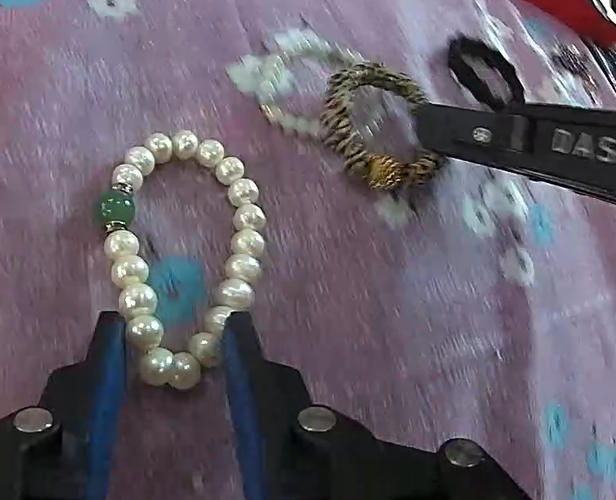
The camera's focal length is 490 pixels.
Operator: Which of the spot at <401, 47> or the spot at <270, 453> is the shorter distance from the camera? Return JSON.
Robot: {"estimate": "spot at <270, 453>"}
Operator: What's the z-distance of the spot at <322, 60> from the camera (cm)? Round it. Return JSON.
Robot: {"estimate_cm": 20}
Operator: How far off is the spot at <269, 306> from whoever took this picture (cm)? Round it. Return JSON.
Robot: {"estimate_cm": 15}
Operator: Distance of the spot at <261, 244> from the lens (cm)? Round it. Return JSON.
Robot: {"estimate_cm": 15}
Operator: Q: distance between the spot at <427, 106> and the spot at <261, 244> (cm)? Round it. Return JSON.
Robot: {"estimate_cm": 9}
